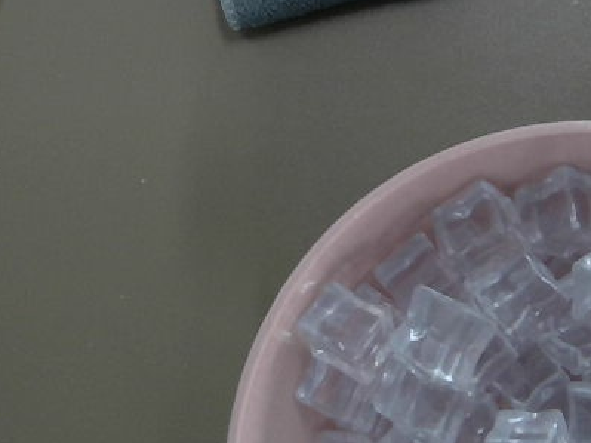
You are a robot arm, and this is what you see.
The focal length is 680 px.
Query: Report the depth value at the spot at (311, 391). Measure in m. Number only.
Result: 0.228
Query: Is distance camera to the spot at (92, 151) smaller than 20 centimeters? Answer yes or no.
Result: no
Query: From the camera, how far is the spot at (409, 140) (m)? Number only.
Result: 0.299
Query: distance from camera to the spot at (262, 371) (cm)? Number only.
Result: 20.5
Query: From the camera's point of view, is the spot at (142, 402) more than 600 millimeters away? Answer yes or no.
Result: no
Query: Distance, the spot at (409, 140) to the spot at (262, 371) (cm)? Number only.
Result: 13.7
